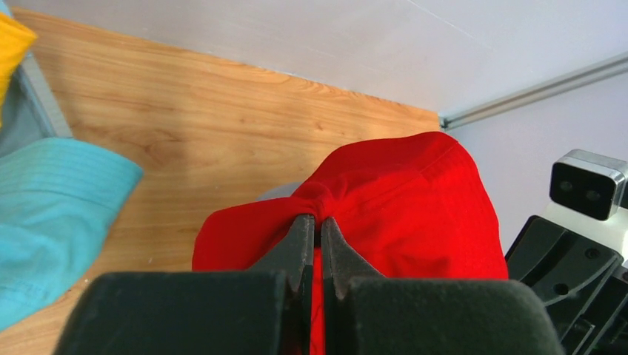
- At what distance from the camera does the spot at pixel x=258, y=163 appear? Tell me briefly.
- Depth: 0.499 m.
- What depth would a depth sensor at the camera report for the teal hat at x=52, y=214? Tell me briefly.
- Somewhere near 0.259 m.
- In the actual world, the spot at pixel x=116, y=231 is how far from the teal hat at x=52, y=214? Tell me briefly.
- Close to 0.118 m.
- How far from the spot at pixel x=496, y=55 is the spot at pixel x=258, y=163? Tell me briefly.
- Somewhere around 0.458 m.
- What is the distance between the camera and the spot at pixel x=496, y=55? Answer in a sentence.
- It's 0.562 m away.
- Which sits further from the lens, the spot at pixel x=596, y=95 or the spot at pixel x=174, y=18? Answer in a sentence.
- That's the spot at pixel x=596, y=95.
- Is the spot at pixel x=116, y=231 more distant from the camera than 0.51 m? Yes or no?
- No.
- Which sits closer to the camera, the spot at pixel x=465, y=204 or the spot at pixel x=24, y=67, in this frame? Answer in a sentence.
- The spot at pixel x=465, y=204 is closest.
